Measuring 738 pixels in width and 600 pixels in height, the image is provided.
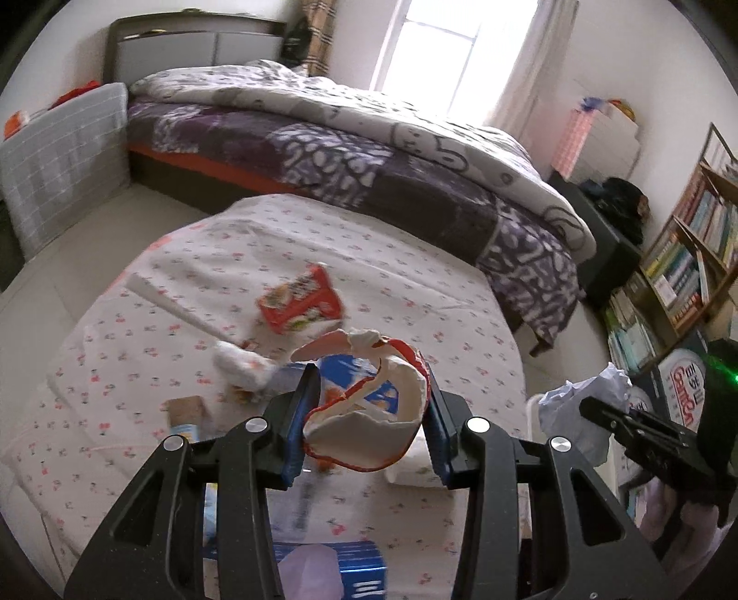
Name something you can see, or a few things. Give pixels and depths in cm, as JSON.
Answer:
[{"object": "cherry-print sheet", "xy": [392, 257], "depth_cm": 46.4}, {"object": "torn red cup", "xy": [365, 434], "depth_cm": 8.8}]

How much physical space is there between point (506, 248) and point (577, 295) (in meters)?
0.26

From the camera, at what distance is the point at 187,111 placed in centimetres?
68.3

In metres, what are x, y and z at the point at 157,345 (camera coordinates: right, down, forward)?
(-0.247, 0.051, 0.262)

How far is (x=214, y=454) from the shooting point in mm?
66

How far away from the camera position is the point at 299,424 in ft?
0.28

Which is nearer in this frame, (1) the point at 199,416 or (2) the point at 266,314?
(1) the point at 199,416

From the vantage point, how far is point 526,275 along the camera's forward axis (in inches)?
21.00

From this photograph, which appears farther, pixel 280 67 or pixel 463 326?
pixel 280 67

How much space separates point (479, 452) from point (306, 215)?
19.56 inches

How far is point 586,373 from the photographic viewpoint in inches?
31.67

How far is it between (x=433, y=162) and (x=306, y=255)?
0.43m

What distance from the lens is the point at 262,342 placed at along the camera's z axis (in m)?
0.31

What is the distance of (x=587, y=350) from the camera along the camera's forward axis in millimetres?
893

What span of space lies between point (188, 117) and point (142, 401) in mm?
913

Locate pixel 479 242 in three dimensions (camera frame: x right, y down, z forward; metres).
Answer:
(0.226, -0.123, 0.541)

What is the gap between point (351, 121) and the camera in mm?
642

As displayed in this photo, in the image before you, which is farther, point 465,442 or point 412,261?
point 412,261
